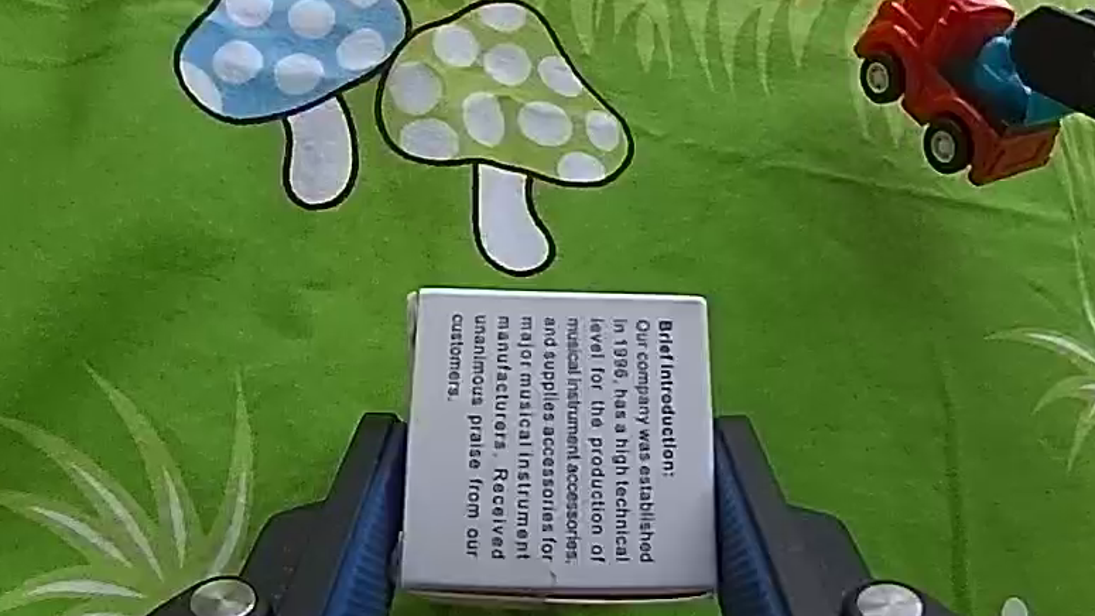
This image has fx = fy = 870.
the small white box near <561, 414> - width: 3.8 centimeters
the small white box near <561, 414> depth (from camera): 10.8 centimeters
